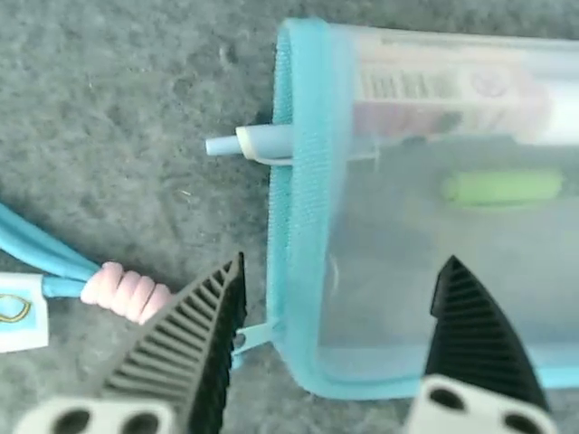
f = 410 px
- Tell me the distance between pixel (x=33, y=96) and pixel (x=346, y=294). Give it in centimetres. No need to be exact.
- I'd say 12 centimetres.
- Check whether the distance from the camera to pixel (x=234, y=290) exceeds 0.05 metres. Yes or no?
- Yes
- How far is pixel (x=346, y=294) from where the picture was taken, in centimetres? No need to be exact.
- 15 centimetres, roughly.
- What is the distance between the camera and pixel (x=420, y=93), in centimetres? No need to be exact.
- I'd estimate 11 centimetres.
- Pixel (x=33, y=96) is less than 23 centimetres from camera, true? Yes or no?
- Yes
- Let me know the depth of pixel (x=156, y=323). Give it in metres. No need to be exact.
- It's roughly 0.10 metres from the lens.
